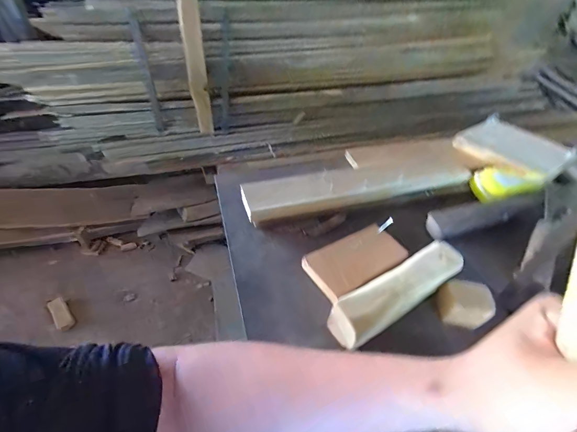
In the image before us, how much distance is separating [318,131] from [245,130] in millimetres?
336

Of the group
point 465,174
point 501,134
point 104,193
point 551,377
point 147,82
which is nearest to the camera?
point 551,377

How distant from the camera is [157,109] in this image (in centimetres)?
137.8

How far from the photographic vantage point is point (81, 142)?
1451 mm

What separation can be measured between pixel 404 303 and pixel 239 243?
232mm

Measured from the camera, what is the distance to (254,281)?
1.318 ft

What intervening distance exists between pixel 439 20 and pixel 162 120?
1.386 m

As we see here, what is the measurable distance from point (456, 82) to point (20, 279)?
213.8 centimetres

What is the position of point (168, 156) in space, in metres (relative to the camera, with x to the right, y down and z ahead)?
(-0.521, -0.261, 1.330)

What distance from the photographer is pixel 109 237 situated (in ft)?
4.500

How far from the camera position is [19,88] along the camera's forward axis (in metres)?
1.325

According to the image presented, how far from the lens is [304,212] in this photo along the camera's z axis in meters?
0.464

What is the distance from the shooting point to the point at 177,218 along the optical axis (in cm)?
131.3

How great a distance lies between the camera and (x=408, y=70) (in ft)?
4.921

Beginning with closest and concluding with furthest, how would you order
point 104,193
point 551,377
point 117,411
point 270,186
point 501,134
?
point 551,377, point 117,411, point 270,186, point 501,134, point 104,193

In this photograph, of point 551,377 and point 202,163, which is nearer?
point 551,377

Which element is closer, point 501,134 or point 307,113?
point 501,134

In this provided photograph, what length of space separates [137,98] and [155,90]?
0.279ft

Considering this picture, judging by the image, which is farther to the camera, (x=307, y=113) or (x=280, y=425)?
(x=307, y=113)

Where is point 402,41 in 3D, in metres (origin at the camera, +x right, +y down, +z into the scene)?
(0.541, -0.828, 1.443)

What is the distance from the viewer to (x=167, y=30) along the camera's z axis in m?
1.237

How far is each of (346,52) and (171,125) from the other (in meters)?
0.898

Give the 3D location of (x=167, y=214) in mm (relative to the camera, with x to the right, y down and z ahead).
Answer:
(-524, -8, 1326)
